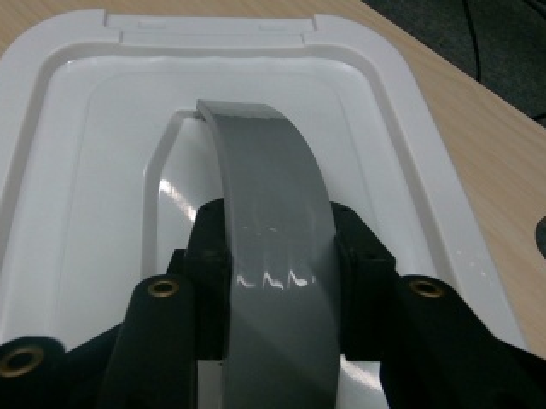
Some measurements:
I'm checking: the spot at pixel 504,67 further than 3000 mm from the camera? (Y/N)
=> N
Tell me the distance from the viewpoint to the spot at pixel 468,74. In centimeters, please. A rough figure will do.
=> Roughly 120 cm.
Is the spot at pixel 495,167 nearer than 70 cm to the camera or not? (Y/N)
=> Y
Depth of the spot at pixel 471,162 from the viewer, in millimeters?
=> That's 333 mm.
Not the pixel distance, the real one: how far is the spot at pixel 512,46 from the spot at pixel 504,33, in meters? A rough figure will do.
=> I get 0.06 m.
